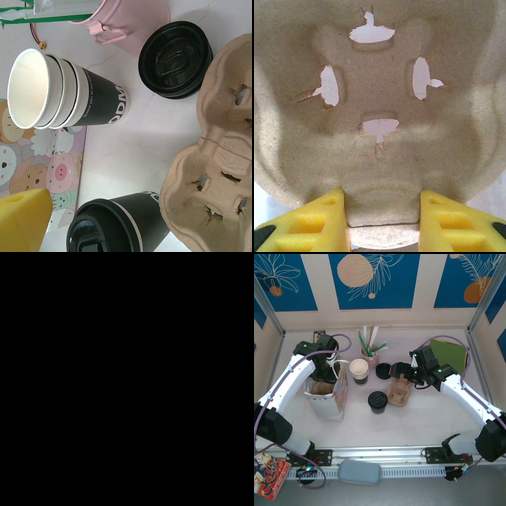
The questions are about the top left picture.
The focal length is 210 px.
> For this frame, decide whether the end effector is aligned with the coffee at pixel column 115, row 226 to within 0.049 m. Return a boolean.
false
> what is distance of the coffee at pixel column 115, row 226 to the camera
I'd say 0.19 m.
